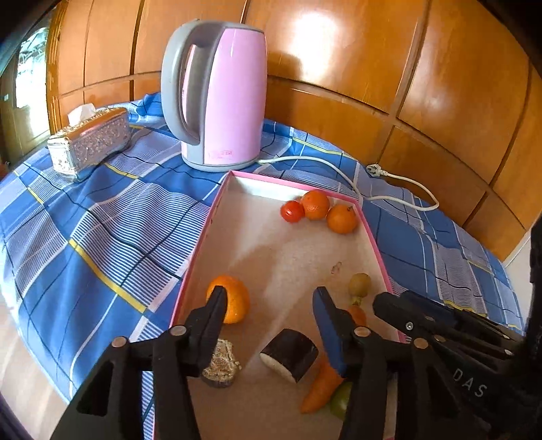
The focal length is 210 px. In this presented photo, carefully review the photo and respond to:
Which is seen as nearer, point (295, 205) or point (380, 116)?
point (295, 205)

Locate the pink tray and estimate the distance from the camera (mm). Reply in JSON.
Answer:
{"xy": [369, 240], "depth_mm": 232}

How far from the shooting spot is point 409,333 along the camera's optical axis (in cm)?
9.4

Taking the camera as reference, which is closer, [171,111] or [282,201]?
[171,111]

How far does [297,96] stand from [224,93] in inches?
9.44

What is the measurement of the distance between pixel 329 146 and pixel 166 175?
0.358 metres

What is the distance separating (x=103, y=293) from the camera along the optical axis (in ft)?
0.465

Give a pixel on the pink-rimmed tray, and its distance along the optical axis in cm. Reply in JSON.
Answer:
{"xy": [200, 244], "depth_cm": 17.7}

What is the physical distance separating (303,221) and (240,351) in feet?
0.576

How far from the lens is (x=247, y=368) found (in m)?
0.133

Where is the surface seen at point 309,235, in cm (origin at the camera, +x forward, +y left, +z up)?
(25.0, -4.9, 0.1)

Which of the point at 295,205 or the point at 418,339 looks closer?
the point at 418,339

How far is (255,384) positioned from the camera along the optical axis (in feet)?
0.409

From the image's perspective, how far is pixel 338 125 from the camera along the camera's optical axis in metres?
0.411

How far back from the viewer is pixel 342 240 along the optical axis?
255 mm

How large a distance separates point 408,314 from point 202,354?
0.382 feet

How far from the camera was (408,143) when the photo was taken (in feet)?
1.239

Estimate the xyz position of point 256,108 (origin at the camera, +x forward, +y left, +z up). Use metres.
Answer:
(0.275, 0.019, 0.196)

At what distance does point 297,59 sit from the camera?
0.330m

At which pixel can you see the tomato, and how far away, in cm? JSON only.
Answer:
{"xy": [292, 211], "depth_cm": 24.6}
